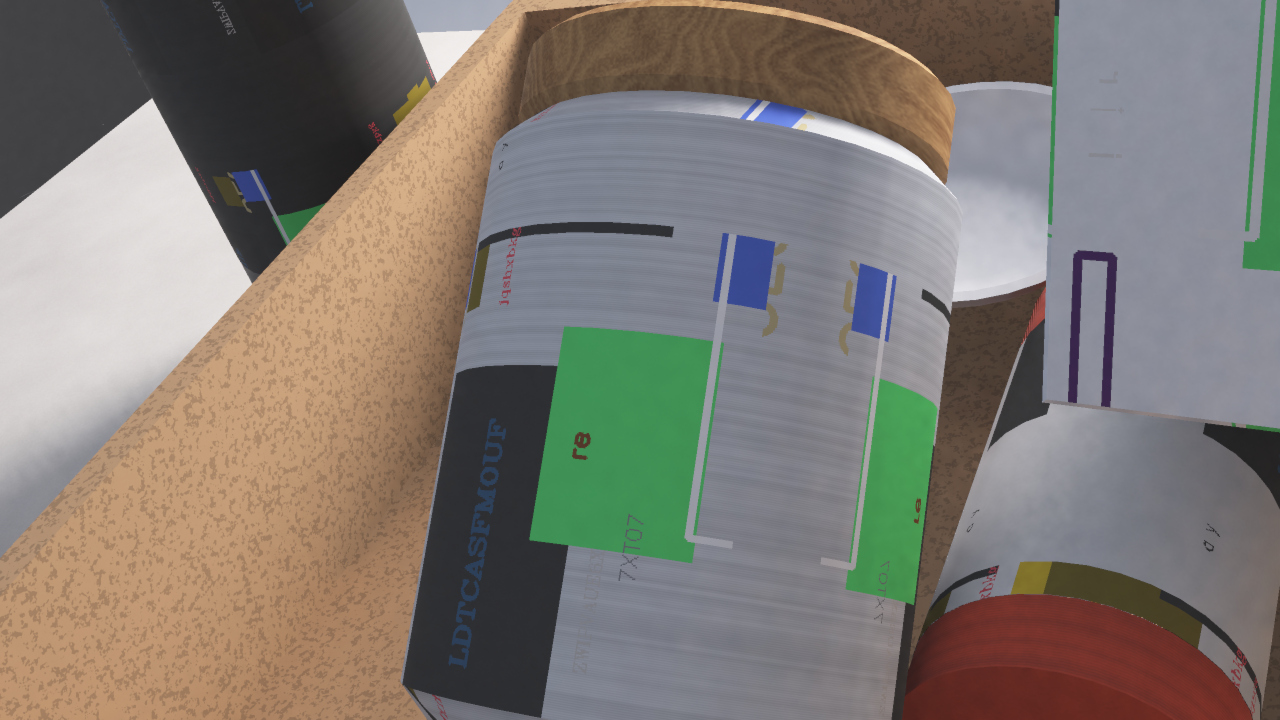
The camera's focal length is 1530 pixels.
How far is the jar at (694, 379) from me, looking through this camera? A rough figure will do.
=> 22 cm.
Am I right that the bottle at (1104, 568) is closer to the camera than the spot at (1202, 168), or not? (yes/no)
=> No.
What depth would a depth sensor at the camera report for the spot at (1279, 632)? A rough figure will do.
=> 29 cm.
Looking at this photo, what's the depth of the spot at (51, 592)? A rough figure will do.
=> 31 cm.
